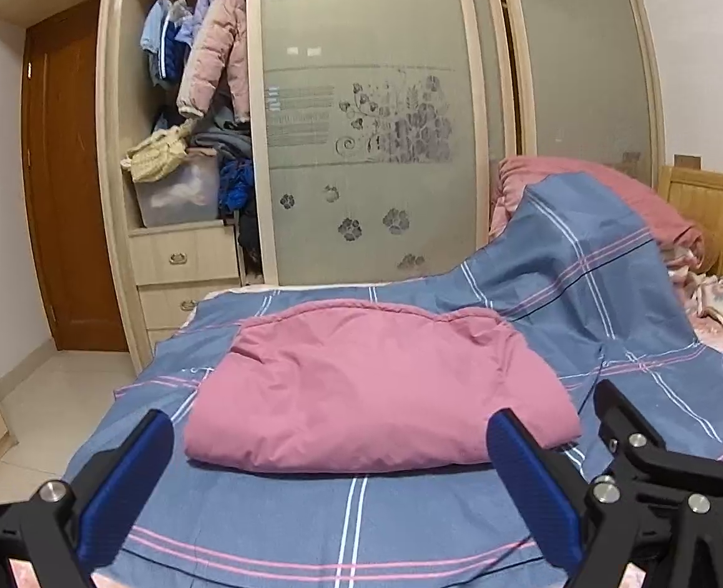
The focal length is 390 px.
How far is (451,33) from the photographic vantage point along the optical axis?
1.14 m

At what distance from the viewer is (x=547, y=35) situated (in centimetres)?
116.2

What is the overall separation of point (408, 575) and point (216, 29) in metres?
1.58

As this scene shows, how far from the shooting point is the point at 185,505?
14.55 inches

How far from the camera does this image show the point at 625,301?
784 millimetres

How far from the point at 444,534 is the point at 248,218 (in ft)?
3.84

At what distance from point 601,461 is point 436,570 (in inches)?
11.16

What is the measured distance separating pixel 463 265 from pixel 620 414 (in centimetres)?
108.7

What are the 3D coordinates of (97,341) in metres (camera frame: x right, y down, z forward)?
(-1.503, 0.266, 1.820)

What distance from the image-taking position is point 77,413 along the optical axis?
129.7 centimetres

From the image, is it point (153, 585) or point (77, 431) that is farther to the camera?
point (77, 431)

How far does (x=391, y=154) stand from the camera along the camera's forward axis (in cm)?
124.9

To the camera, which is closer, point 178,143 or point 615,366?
point 615,366

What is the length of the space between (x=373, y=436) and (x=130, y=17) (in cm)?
174.2

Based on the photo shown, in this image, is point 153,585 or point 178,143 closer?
point 153,585

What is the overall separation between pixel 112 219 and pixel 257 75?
0.73 metres

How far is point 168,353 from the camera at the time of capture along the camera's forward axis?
78.6cm

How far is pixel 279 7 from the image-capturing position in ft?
3.41

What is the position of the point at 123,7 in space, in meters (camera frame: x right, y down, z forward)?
(-0.916, -1.176, 0.999)

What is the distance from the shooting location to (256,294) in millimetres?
1136

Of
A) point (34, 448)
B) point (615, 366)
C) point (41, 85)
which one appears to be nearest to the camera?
point (615, 366)

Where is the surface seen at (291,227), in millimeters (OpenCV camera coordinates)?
(-235, -225, 1275)

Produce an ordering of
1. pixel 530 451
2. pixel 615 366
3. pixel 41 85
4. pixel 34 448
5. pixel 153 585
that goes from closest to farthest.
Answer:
1. pixel 530 451
2. pixel 153 585
3. pixel 615 366
4. pixel 34 448
5. pixel 41 85
